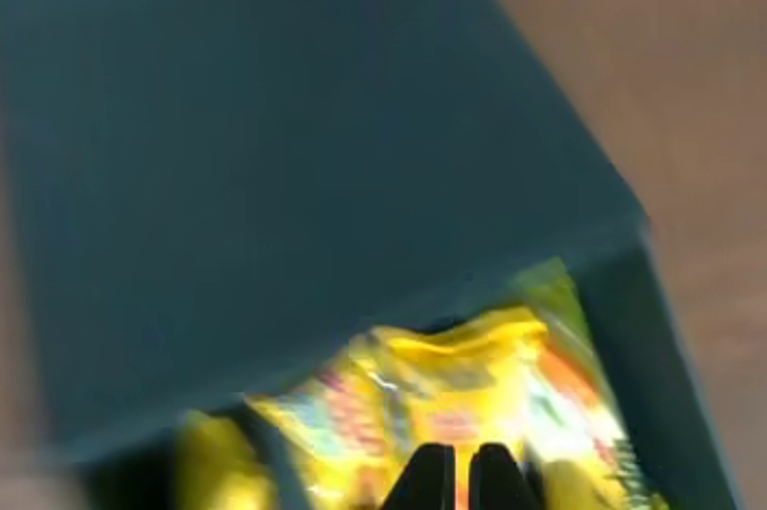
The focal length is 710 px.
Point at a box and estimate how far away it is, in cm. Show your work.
Location: (306, 158)
Opposite edges: (26, 305), (620, 177)
Span in the image = sqrt((620 - 26)^2 + (305 - 177)^2) = 608 px
True span ≈ 20.6 cm
Depth = focal length * true span / span in the image = 710 * 20.6 / 608 = 24.1 cm
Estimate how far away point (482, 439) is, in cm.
28.0
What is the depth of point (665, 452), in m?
0.293
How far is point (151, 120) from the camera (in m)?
0.263
